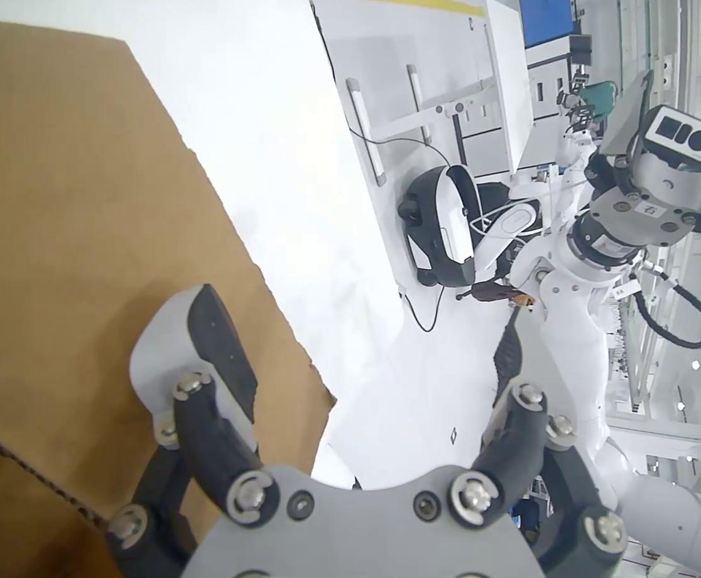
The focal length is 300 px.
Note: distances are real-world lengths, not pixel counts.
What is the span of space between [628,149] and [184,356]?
28.9cm

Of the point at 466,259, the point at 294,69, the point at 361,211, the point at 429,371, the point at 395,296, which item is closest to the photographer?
the point at 294,69

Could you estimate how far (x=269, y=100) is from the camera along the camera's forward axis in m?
0.315

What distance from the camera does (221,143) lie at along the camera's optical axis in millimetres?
274

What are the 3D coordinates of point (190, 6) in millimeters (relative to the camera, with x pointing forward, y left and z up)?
(244, 136, 238)

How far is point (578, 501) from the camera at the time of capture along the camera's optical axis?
2.53 inches

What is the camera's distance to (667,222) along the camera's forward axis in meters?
0.209

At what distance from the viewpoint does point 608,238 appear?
0.248 meters

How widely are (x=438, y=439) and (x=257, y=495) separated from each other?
8.669ft

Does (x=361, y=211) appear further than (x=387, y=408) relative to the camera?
No

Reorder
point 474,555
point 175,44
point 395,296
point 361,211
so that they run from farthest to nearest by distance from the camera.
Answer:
point 395,296, point 361,211, point 175,44, point 474,555

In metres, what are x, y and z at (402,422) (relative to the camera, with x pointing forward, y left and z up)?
(1.902, -0.335, -0.861)

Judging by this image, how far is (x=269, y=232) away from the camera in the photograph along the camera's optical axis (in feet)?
1.052

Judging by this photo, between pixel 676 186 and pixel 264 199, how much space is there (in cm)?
35.3

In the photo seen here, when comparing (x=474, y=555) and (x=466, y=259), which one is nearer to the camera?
(x=474, y=555)

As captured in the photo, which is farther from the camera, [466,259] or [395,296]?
[466,259]

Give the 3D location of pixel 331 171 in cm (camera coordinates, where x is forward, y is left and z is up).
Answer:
(40.0, 2.5, 15.6)

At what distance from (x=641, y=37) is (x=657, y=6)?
44.9cm

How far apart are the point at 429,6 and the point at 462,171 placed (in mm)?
1511

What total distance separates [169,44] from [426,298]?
1981 millimetres

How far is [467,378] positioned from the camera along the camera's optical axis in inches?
109.97

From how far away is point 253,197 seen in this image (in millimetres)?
304

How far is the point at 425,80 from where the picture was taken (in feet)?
6.762
